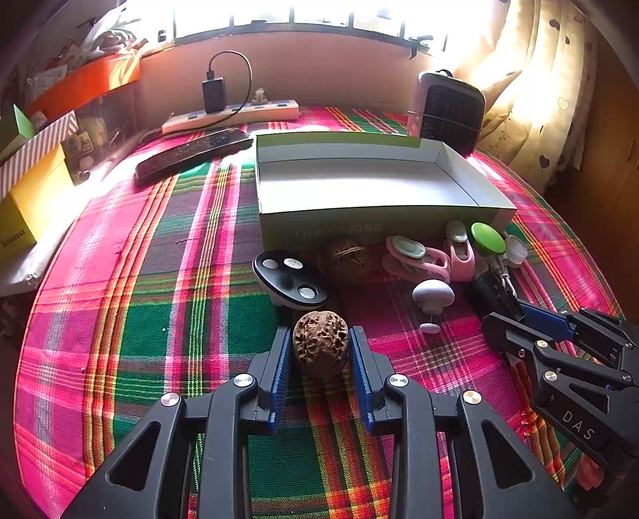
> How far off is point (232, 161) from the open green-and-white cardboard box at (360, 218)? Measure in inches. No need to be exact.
7
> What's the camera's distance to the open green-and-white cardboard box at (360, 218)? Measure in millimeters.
150
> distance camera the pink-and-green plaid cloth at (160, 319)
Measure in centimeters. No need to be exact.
13
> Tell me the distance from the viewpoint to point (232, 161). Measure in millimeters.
252
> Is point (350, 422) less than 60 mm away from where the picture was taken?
Nope.
